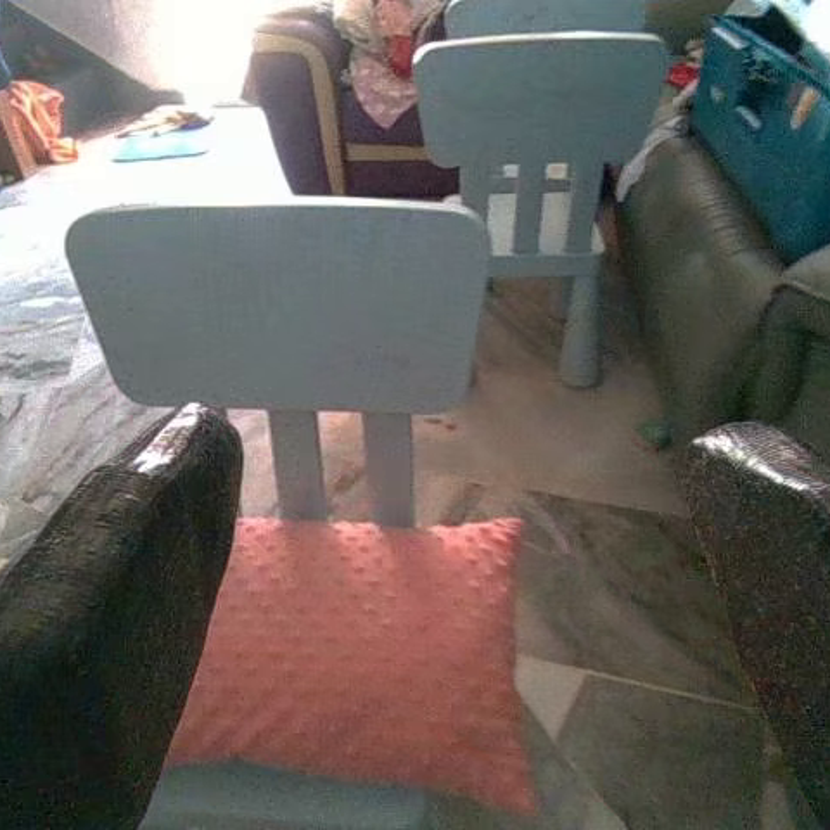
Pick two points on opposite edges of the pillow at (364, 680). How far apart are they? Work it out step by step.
True span ≈ 20.8 cm
Edges: (351, 780), (384, 529)
Span in pixels = √((384 - 351)² + (780 - 529)²) = 253 px
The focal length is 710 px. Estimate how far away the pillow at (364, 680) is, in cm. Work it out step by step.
Depth = focal length × true span / span in pixels = 710 × 20.8 / 253 = 58.4 cm
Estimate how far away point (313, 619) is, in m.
0.568
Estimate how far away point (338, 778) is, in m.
0.534
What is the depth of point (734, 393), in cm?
83.5
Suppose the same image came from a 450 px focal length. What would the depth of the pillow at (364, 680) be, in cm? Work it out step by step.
Depth = focal length × true span / span in pixels = 450 × 20.8 / 253 = 37.0 cm
